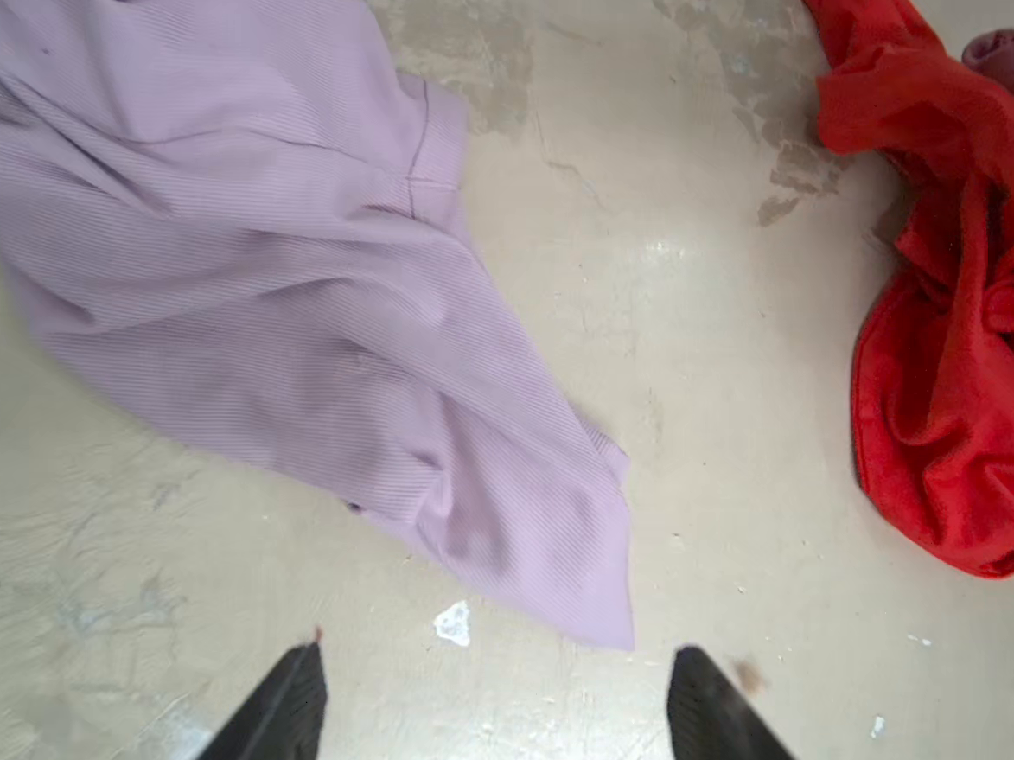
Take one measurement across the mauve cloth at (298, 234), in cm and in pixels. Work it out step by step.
Physical size ≈ 20.1 cm
Opposite edges: (125, 406), (443, 92)
Size in pixels = sqrt((443 - 125)^2 + (406 - 92)^2) = 447 px
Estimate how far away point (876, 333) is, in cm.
33.6
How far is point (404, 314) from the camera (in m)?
0.253
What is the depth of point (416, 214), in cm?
28.5
